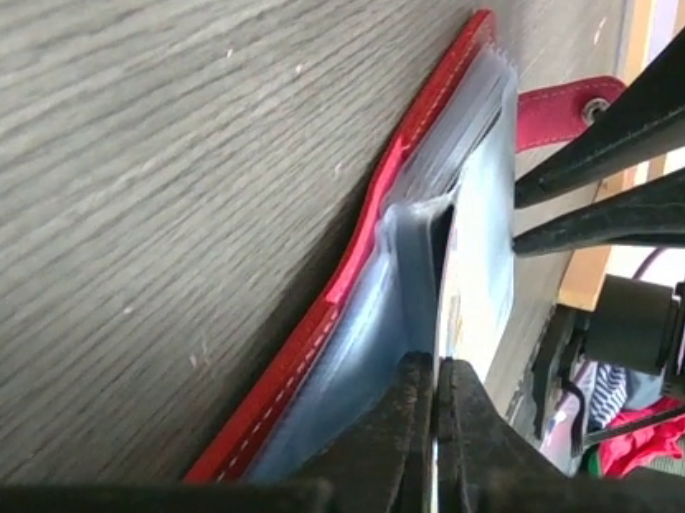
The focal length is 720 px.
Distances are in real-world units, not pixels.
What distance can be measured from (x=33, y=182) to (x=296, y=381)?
0.06 metres

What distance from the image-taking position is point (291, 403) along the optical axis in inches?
4.67

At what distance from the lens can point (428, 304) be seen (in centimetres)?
14.8

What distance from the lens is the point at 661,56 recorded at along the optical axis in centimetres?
16.4

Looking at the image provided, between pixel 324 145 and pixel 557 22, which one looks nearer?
pixel 324 145

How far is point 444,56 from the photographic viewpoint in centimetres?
16.7

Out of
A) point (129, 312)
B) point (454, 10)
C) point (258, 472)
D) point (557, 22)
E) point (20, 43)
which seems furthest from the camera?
point (557, 22)

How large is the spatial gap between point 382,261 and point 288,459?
42mm

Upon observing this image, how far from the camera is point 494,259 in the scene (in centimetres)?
19.2

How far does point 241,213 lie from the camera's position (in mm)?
108

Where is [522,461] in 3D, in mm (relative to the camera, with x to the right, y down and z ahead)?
(22, 25, 84)

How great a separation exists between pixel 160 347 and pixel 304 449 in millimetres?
35

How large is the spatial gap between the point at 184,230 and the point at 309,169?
0.03m

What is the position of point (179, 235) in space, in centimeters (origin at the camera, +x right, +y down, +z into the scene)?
(-2.1, -0.3, 9.6)

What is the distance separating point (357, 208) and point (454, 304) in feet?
0.12

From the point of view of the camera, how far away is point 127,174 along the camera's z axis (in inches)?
3.38

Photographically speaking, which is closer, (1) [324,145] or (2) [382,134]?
(1) [324,145]

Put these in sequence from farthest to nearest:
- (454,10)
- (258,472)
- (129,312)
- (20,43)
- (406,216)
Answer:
(454,10)
(406,216)
(258,472)
(129,312)
(20,43)

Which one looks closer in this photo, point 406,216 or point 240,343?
point 240,343

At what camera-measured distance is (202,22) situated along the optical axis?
92 mm

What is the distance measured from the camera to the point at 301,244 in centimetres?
12.5

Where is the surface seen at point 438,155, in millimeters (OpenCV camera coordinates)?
(21, -22, 153)

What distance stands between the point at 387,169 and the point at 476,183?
31 mm
